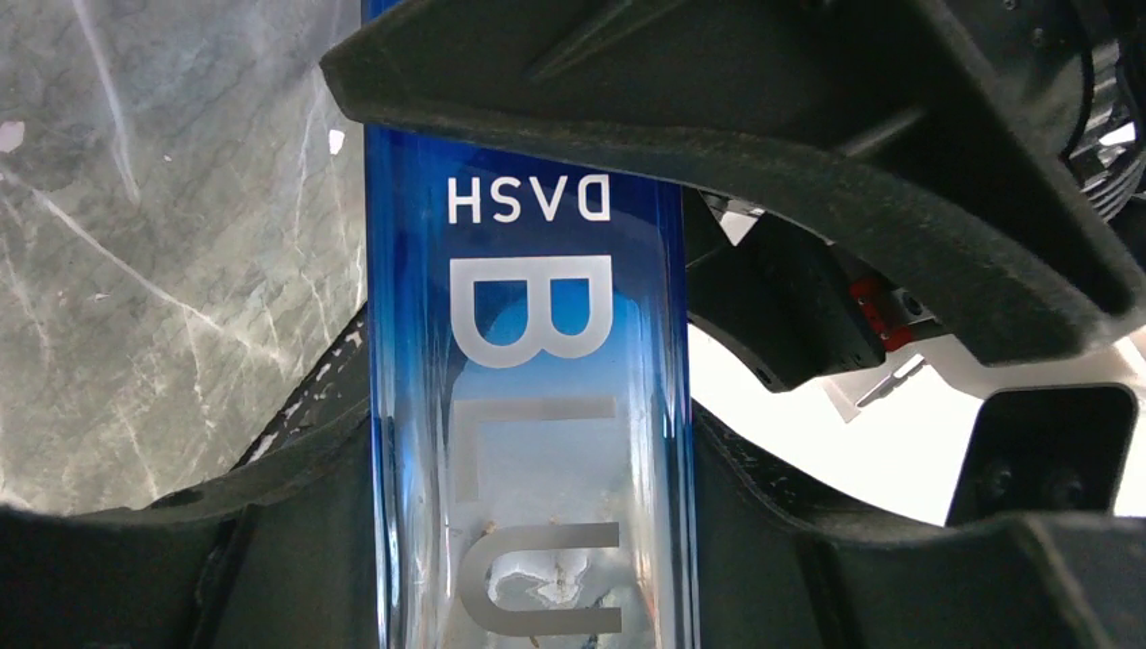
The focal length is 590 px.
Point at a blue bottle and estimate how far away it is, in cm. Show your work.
Position in the image: (527, 307)
Endpoints: (375, 392), (685, 381)
Size in pixels = sqrt((685 - 375)^2 + (392 - 381)^2) = 310 px
Physical size ≈ 5.6 cm
Depth = focal length * physical size / size in pixels = 590 * 5.6 / 310 = 10.7 cm
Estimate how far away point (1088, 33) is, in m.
0.117
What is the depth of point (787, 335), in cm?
18.4
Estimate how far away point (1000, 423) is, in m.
0.138
